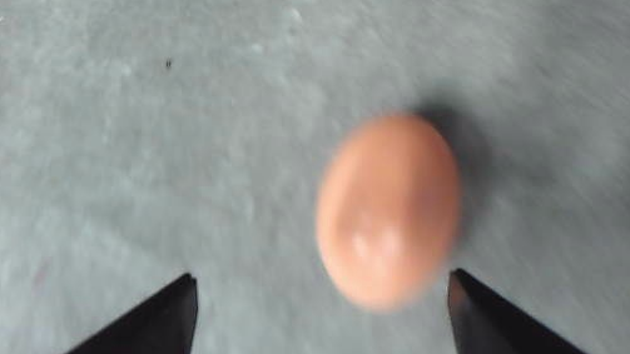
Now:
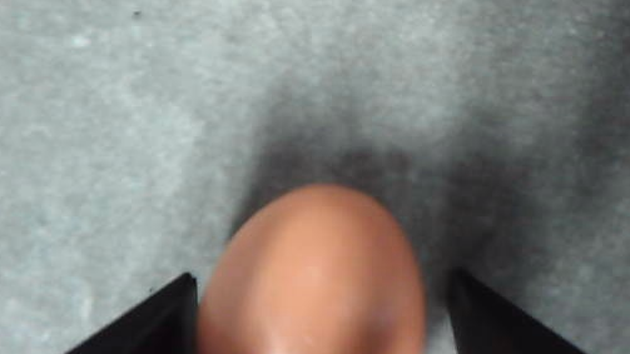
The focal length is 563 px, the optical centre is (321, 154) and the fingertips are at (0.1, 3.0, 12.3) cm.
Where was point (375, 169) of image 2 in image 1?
[434, 117]
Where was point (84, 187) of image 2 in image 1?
[253, 136]
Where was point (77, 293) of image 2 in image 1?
[244, 202]
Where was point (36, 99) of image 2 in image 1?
[229, 83]
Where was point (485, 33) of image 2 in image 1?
[505, 31]
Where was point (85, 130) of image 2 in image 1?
[256, 101]
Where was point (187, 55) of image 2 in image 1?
[320, 53]
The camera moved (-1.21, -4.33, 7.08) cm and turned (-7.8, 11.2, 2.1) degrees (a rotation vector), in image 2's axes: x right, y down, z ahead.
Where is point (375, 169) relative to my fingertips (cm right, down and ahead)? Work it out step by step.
Same point in image 1: (434, 117)
Lens distortion: small
Without the rotation = (434, 117) rotated by (7.8, -11.2, -2.1) degrees = (321, 38)
Disparity in y = 38 − 169 = -131 px
Pixels from centre = 38 − 154 = -116 px
Depth = (focal length × move down − pixels from centre × move ahead) ÷ disparity = (563 × (-4.33) − (-116) × 7.08) ÷ (-131) = (-2437.79 − (-821.28)) ÷ (-131) = -1616.51 ÷ (-131) = 12.3 cm
Right of the camera = (x − centre x) × depth ÷ focal length = (375 − 321) × 12.3 ÷ 563 = 1.2 cm
Down from the camera = (y − centre y) × depth ÷ focal length = (169 − 154) × 12.3 ÷ 563 = 0.3 cm
From the fingertips = (right, down, depth) − fingertips = (1.2, 0.3, 12.3) − (0.1, 3.0, 12.3) = (1.1, -2.7, 0.0) cm
Between the fingers? no
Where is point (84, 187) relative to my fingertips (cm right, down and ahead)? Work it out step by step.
Same point in image 1: (253, 136)
Lens distortion: small
Without the rotation = (253, 136) rotated by (7.8, -11.2, -2.1) degrees = (133, 60)
Disparity in y = 60 − 187 = -127 px
Pixels from centre = 60 − 154 = -94 px
Depth = (focal length × move down − pixels from centre × move ahead) ÷ disparity = (563 × (-4.33) − (-94) × 7.08) ÷ (-127) = (-2437.79 − (-665.52)) ÷ (-127) = -1772.27 ÷ (-127) = 14.0 cm
Right of the camera = (x − centre x) × depth ÷ focal length = (84 − 321) × 14.0 ÷ 563 = -5.9 cm
Down from the camera = (y − centre y) × depth ÷ focal length = (187 − 154) × 14.0 ÷ 563 = 0.8 cm
From the fingertips = (right, down, depth) − fingertips = (-5.9, 0.8, 14.0) − (0.1, 3.0, 12.3) = (-6.0, -2.2, 1.7) cm
Between the fingers? no
